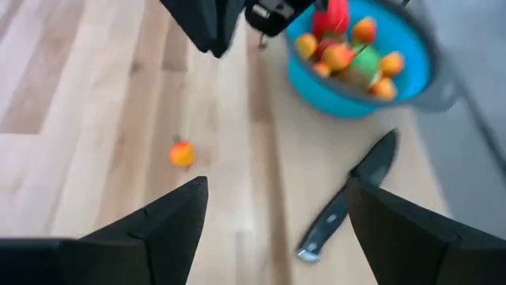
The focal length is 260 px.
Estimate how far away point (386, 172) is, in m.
0.30
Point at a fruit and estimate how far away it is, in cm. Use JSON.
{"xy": [306, 42], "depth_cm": 32.0}
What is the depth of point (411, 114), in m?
0.36
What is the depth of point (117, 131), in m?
0.33
